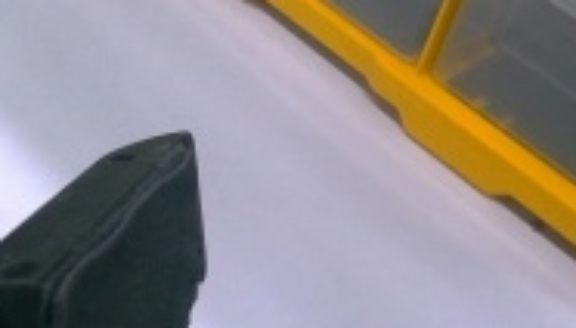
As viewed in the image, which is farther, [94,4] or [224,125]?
[94,4]

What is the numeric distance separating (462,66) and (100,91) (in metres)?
0.150

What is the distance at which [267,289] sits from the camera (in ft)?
0.768

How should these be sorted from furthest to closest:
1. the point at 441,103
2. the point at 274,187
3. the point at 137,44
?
the point at 137,44, the point at 441,103, the point at 274,187

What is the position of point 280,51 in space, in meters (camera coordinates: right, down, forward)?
(-0.003, -0.056, 0.337)

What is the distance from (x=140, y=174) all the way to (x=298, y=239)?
16.8cm

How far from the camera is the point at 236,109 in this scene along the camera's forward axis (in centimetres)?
29.8

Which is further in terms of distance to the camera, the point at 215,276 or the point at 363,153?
the point at 363,153

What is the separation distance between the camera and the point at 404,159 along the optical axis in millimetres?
297

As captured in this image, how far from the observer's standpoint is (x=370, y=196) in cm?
27.6

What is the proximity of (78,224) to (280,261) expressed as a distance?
169 mm

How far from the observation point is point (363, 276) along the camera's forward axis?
24.5 centimetres

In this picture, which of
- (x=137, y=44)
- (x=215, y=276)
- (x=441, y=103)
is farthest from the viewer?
(x=137, y=44)

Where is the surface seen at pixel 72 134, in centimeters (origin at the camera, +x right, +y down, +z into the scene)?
(-7.7, -1.1, 26.6)

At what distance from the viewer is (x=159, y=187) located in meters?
0.087

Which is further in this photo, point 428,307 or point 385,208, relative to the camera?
point 385,208

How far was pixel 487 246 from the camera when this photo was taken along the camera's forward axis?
0.269 m

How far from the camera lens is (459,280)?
253 mm

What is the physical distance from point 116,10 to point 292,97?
3.65 inches

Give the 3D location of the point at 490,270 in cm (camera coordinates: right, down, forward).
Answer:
(8.0, 4.3, 26.0)

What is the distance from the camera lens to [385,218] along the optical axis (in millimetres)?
269

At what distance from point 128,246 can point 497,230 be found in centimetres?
22.4

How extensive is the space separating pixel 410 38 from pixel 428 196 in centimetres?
7.3
